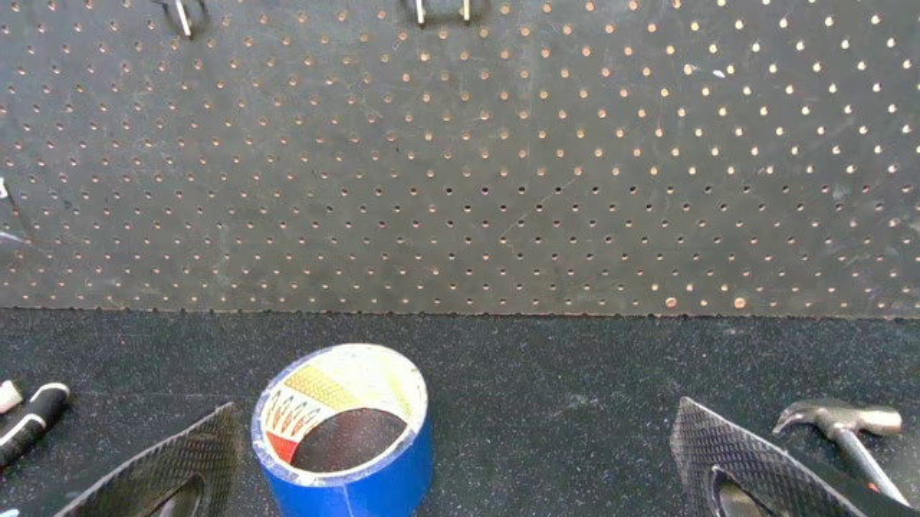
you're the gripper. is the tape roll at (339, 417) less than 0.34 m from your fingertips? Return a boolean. true
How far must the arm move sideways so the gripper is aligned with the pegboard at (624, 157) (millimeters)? right by 108 mm
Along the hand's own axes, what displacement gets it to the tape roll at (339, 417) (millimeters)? left by 76 mm / down by 151 mm / forward by 139 mm
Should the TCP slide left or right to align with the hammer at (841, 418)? right
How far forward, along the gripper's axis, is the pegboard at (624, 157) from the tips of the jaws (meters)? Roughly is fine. 0.24 m
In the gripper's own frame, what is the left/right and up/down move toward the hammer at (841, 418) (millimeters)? right by 216 mm / down by 130 mm
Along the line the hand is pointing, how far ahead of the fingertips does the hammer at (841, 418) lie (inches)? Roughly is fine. 5 in
